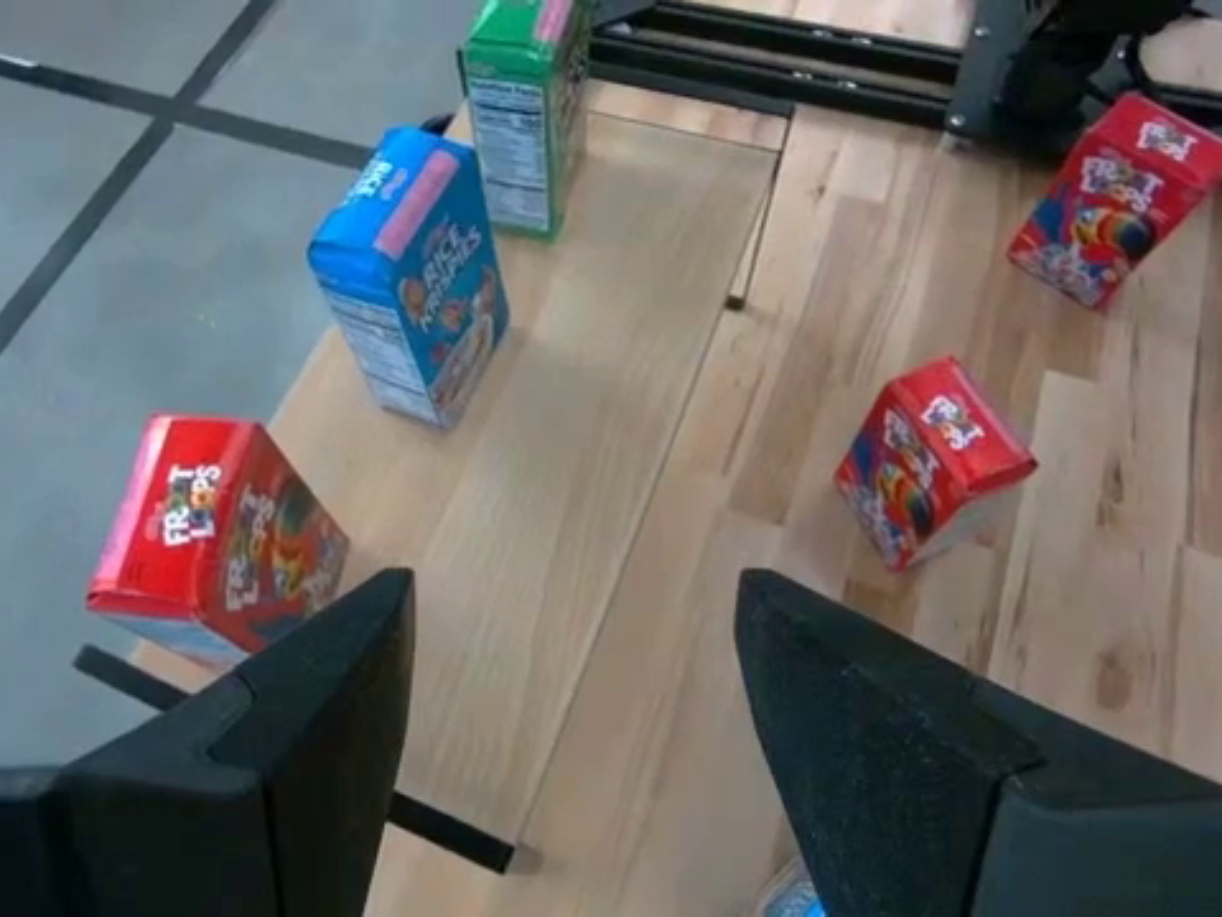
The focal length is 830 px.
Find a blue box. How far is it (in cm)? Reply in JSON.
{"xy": [400, 250], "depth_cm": 31.4}
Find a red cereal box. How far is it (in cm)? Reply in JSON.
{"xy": [933, 462], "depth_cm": 42.0}
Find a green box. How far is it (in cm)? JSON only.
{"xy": [525, 49], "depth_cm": 35.8}
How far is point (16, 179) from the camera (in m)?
2.024
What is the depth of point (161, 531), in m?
0.267
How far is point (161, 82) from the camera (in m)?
2.133
